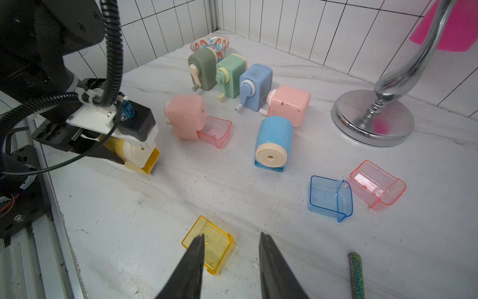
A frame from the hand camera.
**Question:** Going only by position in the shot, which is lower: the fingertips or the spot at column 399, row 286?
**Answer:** The spot at column 399, row 286

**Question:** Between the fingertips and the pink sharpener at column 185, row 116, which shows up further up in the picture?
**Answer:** The pink sharpener at column 185, row 116

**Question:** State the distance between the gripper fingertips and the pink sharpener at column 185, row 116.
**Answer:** About 0.263m

